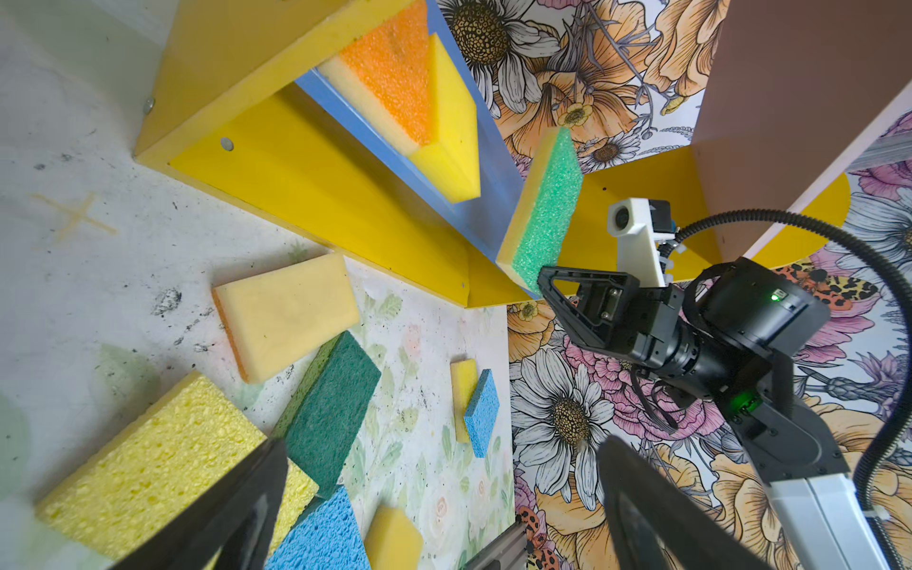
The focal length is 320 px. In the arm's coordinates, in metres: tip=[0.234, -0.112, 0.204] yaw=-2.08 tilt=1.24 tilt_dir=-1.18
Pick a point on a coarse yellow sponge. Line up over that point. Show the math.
Coarse yellow sponge: at (163, 459)
Going straight down, the gripper lands at: (154, 438)
Error right in the image ≈ 0.007 m
Error up in the image ≈ -0.011 m
Image right, in the arm's axes = (cos(yaw), sin(yaw)) = (cos(-2.08), sin(-2.08)) = (-0.487, -0.873)
Image up, in the arm's axes = (-sin(yaw), cos(yaw)) = (0.873, -0.487)
Move = error right · image right + error up · image up = 0.007 · (-0.487, -0.873) + (-0.011) · (0.873, -0.487) = (-0.013, -0.001) m
New position = tip + move = (0.234, -0.112) + (-0.013, -0.001) = (0.221, -0.113) m
Length of the move = √((-0.013)² + (-0.001)²) = 0.013 m
Lined up already (within 0.02 m)? 0.013 < 0.02, so yes
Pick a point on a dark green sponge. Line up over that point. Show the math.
Dark green sponge: at (328, 404)
Going straight down, the gripper lands at: (154, 438)
Error right in the image ≈ 0.125 m
Error up in the image ≈ 0.016 m
Image right, in the arm's axes = (cos(yaw), sin(yaw)) = (cos(-2.08), sin(-2.08)) = (-0.487, -0.873)
Image up, in the arm's axes = (-sin(yaw), cos(yaw)) = (0.873, -0.487)
Move = error right · image right + error up · image up = 0.125 · (-0.487, -0.873) + 0.016 · (0.873, -0.487) = (-0.047, -0.117) m
New position = tip + move = (0.234, -0.112) + (-0.047, -0.117) = (0.187, -0.229) m
Length of the move = √((-0.047)² + (-0.117)²) = 0.126 m
Lined up already (within 0.02 m)? 0.126 ≥ 0.02, so no
